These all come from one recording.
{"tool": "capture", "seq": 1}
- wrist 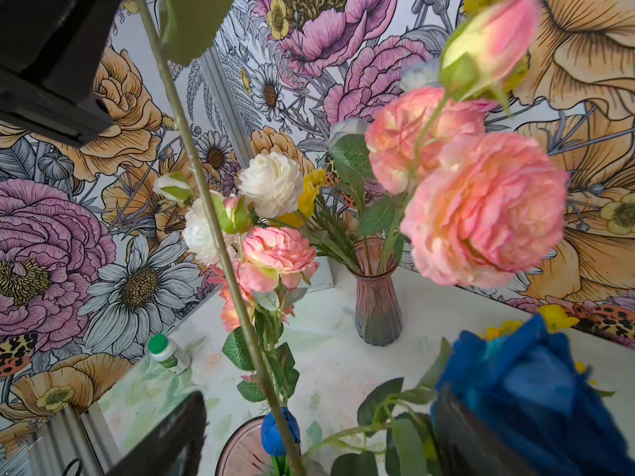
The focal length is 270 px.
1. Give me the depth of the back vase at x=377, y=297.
Roughly 50.9 cm from the viewpoint.
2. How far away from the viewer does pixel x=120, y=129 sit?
Pixel x=120, y=129 sits about 60.8 cm away.
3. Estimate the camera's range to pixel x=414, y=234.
The depth is 14.0 cm.
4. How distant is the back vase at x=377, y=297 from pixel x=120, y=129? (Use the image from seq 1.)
That's roughly 65.5 cm.
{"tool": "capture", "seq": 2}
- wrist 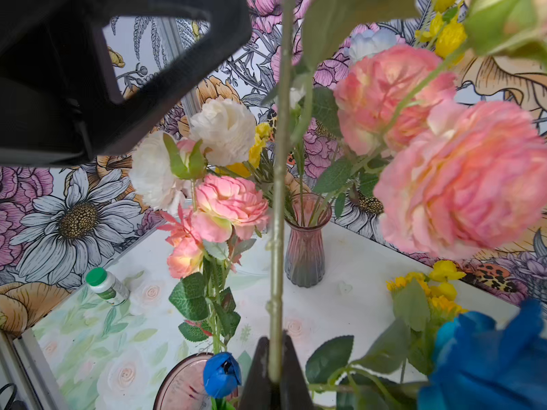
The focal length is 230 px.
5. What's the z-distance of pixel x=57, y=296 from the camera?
Around 61.9 cm.
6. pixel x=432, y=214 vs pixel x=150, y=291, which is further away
Probably pixel x=150, y=291.
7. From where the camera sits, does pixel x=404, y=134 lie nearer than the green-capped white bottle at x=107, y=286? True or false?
true
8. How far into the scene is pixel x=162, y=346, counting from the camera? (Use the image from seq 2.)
The camera is 49.8 cm from pixel x=162, y=346.
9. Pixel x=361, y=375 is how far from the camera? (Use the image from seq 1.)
Close to 53.8 cm.
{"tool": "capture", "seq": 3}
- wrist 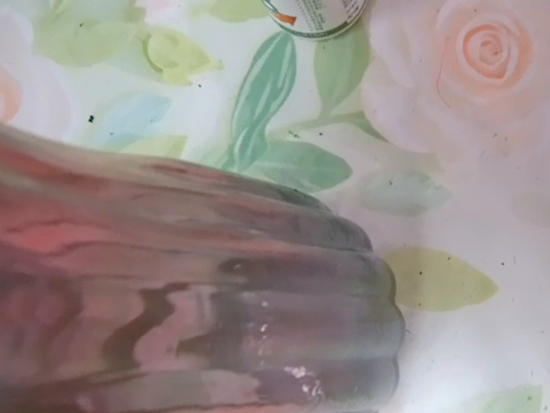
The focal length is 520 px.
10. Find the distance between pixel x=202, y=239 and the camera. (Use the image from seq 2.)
19.4 cm, roughly.
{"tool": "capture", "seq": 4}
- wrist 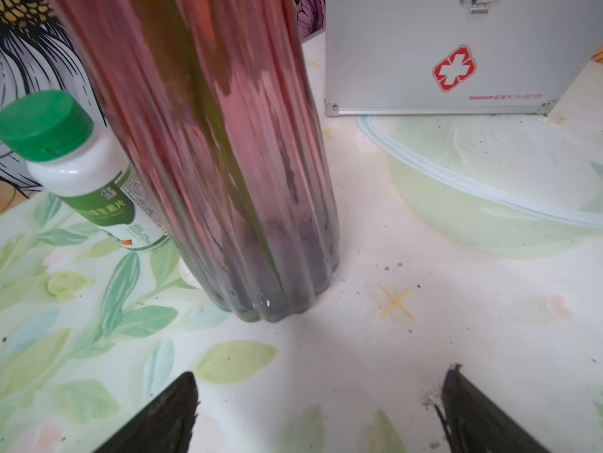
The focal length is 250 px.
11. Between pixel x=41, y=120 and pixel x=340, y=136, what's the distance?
About 22.1 cm.
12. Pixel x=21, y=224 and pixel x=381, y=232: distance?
I'd say 31.9 cm.
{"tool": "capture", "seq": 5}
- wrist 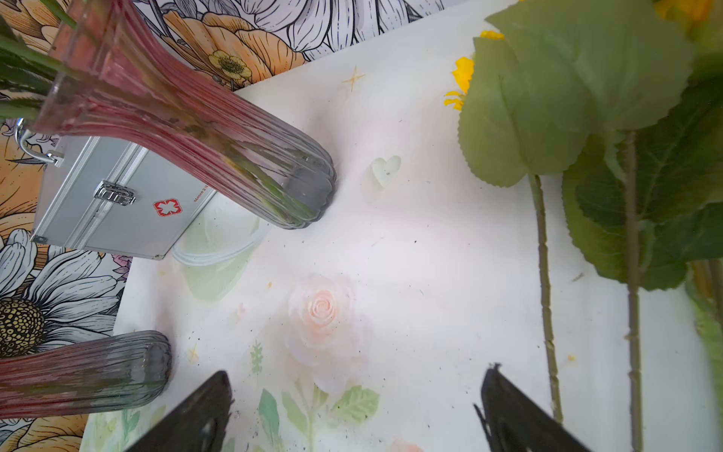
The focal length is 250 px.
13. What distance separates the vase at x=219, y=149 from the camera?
It's 19.7 cm away.
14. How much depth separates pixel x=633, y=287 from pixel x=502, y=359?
Pixel x=502, y=359 is 5.6 cm farther back.
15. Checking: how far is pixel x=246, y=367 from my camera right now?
It's roughly 32.0 cm from the lens.
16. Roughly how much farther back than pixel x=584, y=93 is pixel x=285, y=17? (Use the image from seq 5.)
That's about 18.4 cm.
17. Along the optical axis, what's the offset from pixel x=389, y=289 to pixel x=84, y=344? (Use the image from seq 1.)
Around 11.9 cm deeper.
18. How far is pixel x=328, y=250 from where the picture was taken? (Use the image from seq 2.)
It's roughly 64.2 cm from the lens.
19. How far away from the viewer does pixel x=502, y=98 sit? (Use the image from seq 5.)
16.7 cm or so.
